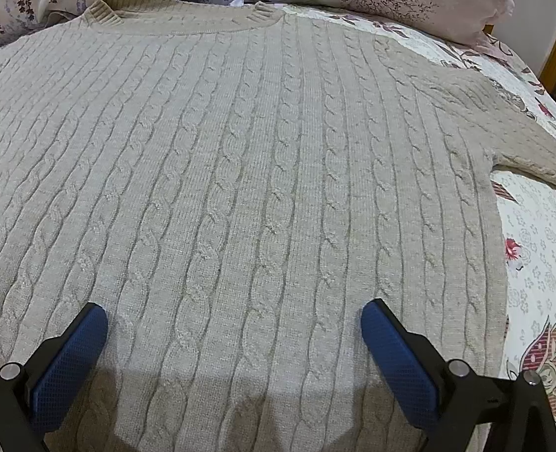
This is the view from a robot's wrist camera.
(1) What is the distance between pixel (386,256) and pixel (354,286), measured point to point? (in cm)
Solution: 2.1cm
(2) Depth to pixel (167,352), please. (in cm)
Solution: 9.6cm
(3) How far back from the lens is pixel (354,286)? (in cm)
Solution: 11.8cm
(4) Is the separation between pixel (386,256) and the camera under 20cm? (Y/N)
Solution: Y
(5) Which one is more distant from the lens: pixel (192,444) or pixel (208,248)?
Solution: pixel (208,248)
(6) Is pixel (348,228) less than 20cm out from the lens? (Y/N)
Solution: Y
(7) What distance separates pixel (21,7) from the camera? (in cm)
Solution: 21.1cm
(8) How far is pixel (348,228) located from pixel (208,248)? (in cm)
Solution: 6.0cm
